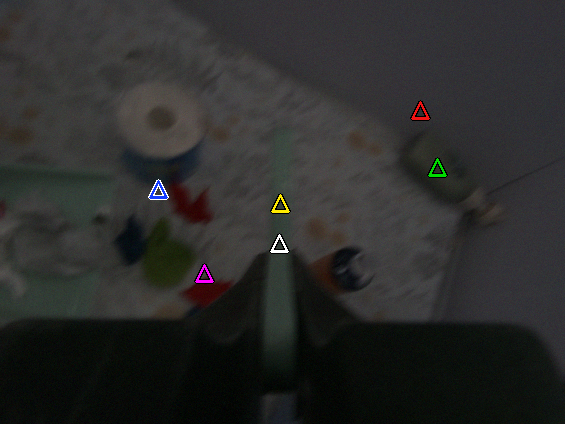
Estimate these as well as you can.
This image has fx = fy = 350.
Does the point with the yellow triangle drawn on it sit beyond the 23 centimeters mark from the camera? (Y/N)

N

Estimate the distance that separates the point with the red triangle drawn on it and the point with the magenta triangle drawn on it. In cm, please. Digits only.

47.0

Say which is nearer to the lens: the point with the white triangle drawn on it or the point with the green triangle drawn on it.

point with the white triangle drawn on it

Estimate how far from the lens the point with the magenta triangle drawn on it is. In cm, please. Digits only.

50.2

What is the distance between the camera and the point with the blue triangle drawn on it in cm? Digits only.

51.8

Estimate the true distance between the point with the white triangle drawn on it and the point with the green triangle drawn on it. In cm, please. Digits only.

56.7

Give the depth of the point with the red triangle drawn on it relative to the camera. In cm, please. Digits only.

62.4

